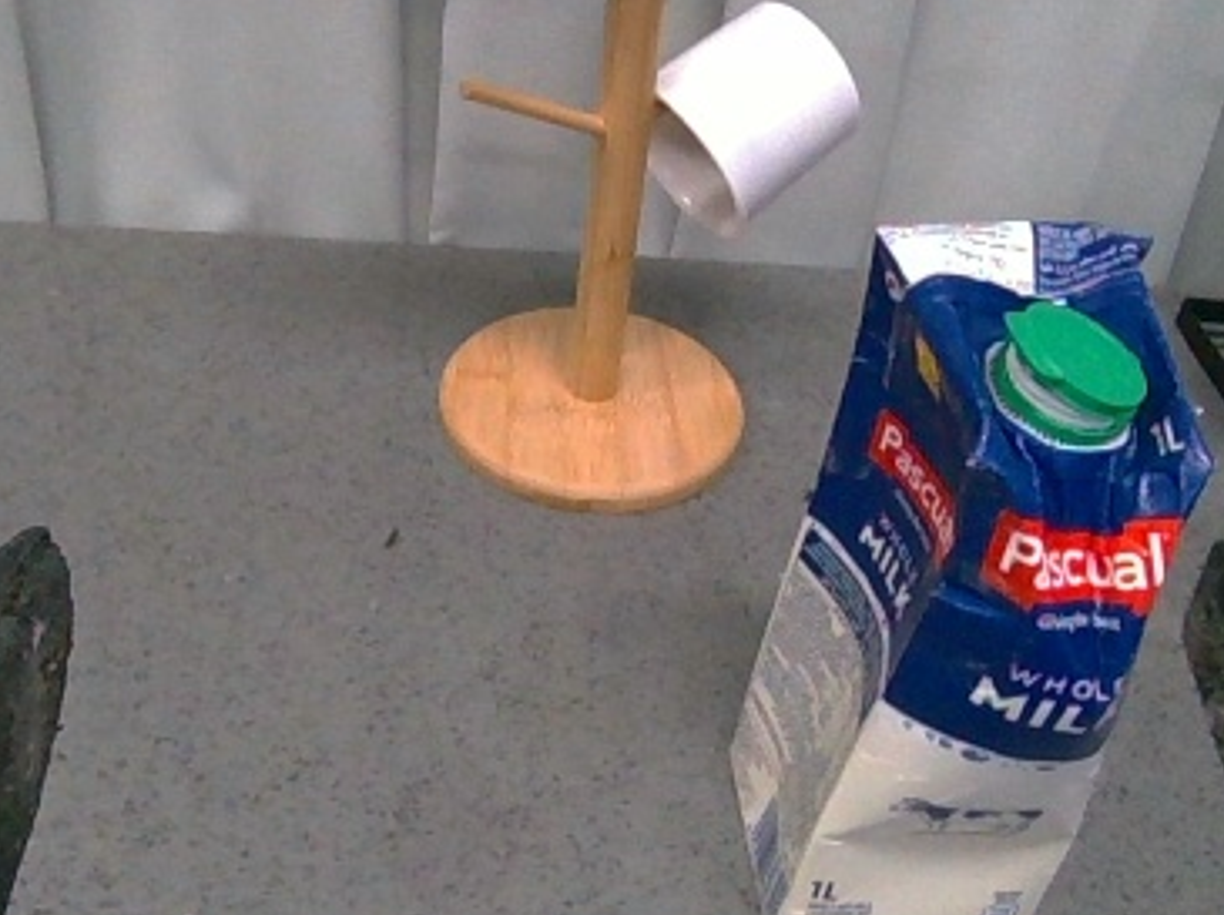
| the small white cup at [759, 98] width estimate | 9 cm |
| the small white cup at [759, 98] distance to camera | 50 cm |
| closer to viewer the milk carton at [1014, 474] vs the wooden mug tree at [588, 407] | the milk carton |
